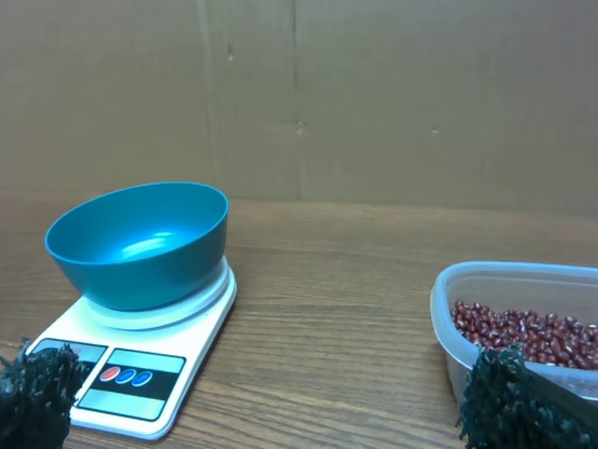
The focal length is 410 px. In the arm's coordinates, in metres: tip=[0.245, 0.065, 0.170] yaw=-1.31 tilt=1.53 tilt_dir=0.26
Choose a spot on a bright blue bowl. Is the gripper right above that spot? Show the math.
Bright blue bowl: at (135, 243)
Going straight down, the gripper lands: below the picture
Gap right in the picture ≈ -0.170 m
Gap up in the picture ≈ 0.321 m
Picture right, in the arm's axes = (cos(yaw), sin(yaw)) = (cos(-1.31), sin(-1.31)) = (0.258, -0.966)
Picture up, in the arm's axes = (-sin(yaw), cos(yaw)) = (0.966, 0.258)
Move = gap right × picture right + gap up × picture up = -0.170 × (0.258, -0.966) + 0.321 × (0.966, 0.258) = (0.266, 0.247) m
Goal = tip + move = (0.245, 0.065) + (0.266, 0.247) = (0.511, 0.312) m
Length of the move = √(0.266² + 0.247²) = 0.363 m
Lined up (within 0.02 m)? 0.363 ≥ 0.02, so no
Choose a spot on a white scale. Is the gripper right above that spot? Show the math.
White scale: at (146, 347)
Going straight down, the gripper lands: below the picture
Gap right in the picture ≈ -0.122 m
Gap up in the picture ≈ 0.185 m
Picture right, in the arm's axes = (cos(yaw), sin(yaw)) = (cos(-1.31), sin(-1.31)) = (0.258, -0.966)
Picture up, in the arm's axes = (-sin(yaw), cos(yaw)) = (0.966, 0.258)
Move = gap right × picture right + gap up × picture up = -0.122 × (0.258, -0.966) + 0.185 × (0.966, 0.258) = (0.147, 0.166) m
Goal = tip + move = (0.245, 0.065) + (0.147, 0.166) = (0.392, 0.231) m
Length of the move = √(0.147² + 0.166²) = 0.222 m
Lined up (within 0.02 m)? 0.222 ≥ 0.02, so no
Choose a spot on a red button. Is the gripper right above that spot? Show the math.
Red button: at (112, 372)
Going straight down, the gripper lands: below the picture
Gap right in the picture ≈ -0.142 m
Gap up in the picture ≈ 0.161 m
Picture right, in the arm's axes = (cos(yaw), sin(yaw)) = (cos(-1.31), sin(-1.31)) = (0.258, -0.966)
Picture up, in the arm's axes = (-sin(yaw), cos(yaw)) = (0.966, 0.258)
Move = gap right × picture right + gap up × picture up = -0.142 × (0.258, -0.966) + 0.161 × (0.966, 0.258) = (0.119, 0.179) m
Goal = tip + move = (0.245, 0.065) + (0.119, 0.179) = (0.364, 0.244) m
Length of the move = √(0.119² + 0.179²) = 0.215 m
Lined up (within 0.02 m)? 0.215 ≥ 0.02, so no
